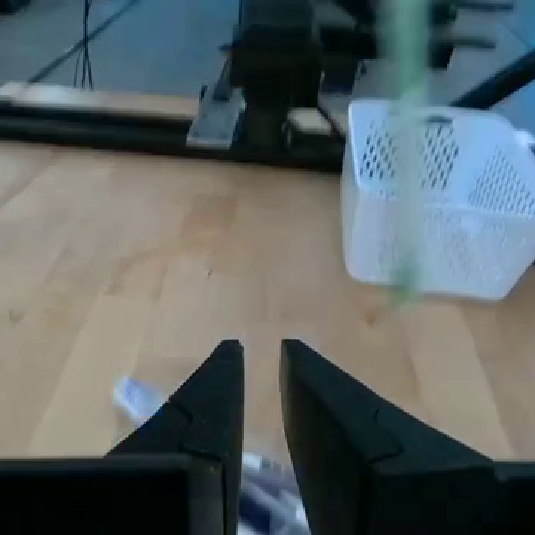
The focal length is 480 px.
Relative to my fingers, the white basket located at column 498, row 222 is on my right.
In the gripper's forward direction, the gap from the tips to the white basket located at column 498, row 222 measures 221 millimeters.
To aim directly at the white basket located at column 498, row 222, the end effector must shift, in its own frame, down.
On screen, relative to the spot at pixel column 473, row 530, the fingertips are higher.
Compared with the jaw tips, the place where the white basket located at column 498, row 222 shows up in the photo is higher.
